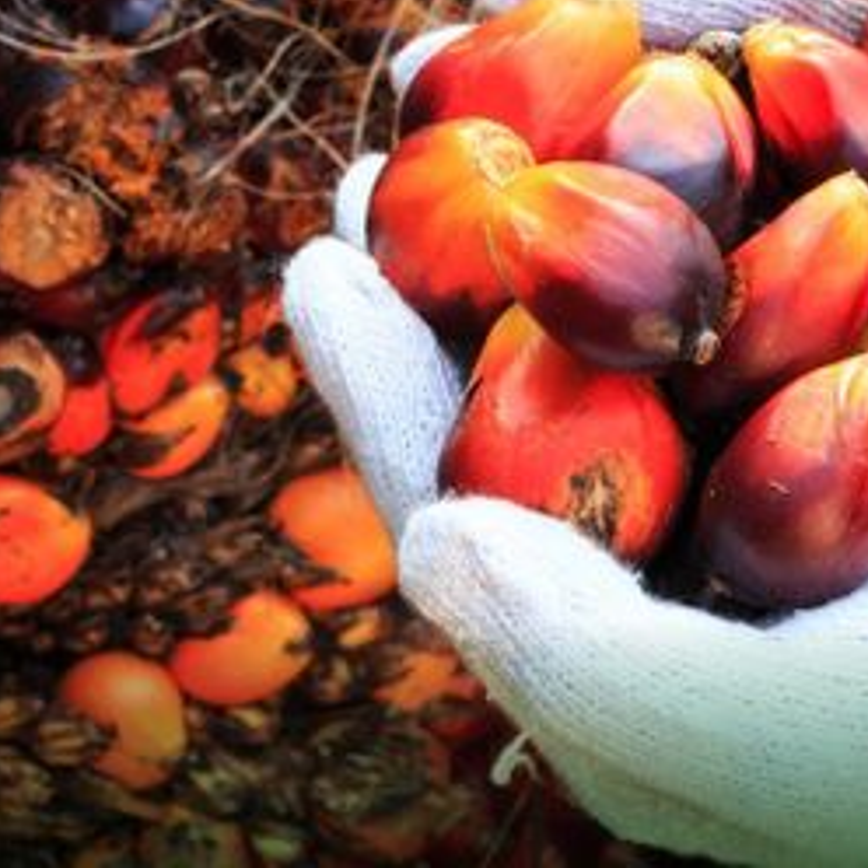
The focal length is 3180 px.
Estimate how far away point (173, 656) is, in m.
0.723
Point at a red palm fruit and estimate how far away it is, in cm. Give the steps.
Pixel: (568, 439)
Opposite edges: (477, 376), (673, 512)
Size in the image = sqrt((673 - 477)^2 + (512 - 376)^2) = 239 px
True size: about 4.0 cm
Distance from the camera = focal length * true size / size in the image = 3180 * 4.0 / 239 = 53.2 cm
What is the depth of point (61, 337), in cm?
68.2
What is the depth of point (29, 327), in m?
0.678
